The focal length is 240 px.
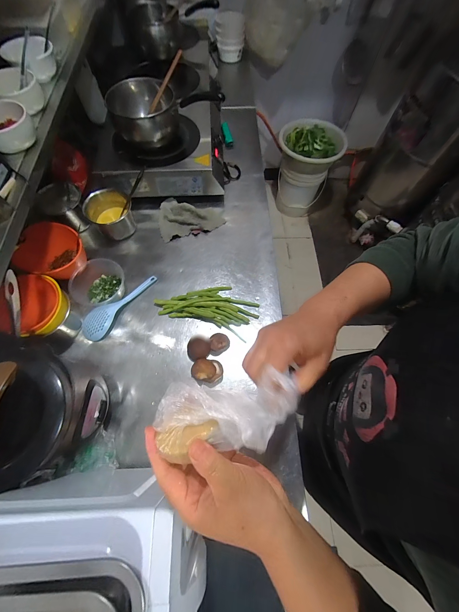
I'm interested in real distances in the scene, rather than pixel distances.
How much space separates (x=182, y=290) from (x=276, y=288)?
283 millimetres

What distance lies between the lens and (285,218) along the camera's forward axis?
179.1cm

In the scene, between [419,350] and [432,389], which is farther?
[419,350]

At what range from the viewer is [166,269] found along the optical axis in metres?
0.743

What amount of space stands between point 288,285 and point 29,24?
1.489m

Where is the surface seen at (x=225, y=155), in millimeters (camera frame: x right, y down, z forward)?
(-14, -583, 934)

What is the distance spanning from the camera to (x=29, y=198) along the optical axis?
19.33 inches

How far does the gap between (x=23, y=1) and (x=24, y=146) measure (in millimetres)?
524

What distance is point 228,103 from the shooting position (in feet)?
3.492

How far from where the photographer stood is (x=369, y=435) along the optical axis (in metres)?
0.273

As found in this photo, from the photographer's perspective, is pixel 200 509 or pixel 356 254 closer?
pixel 200 509

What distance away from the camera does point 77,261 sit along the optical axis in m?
0.687

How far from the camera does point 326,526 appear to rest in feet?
2.004

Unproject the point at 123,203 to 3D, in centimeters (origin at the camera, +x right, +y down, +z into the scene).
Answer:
(-34.3, -33.3, 78.5)

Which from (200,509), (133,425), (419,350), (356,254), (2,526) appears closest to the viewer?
(200,509)

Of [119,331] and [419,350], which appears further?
[119,331]

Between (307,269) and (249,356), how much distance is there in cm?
154.3

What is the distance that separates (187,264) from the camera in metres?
0.748

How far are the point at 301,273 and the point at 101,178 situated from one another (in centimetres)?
131.9

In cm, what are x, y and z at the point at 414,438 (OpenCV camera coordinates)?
(17.0, 12.1, 22.2)

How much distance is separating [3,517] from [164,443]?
0.842ft

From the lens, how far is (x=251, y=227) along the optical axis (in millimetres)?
818

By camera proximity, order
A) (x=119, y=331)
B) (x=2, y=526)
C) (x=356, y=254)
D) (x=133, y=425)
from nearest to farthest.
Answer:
(x=2, y=526) → (x=133, y=425) → (x=119, y=331) → (x=356, y=254)
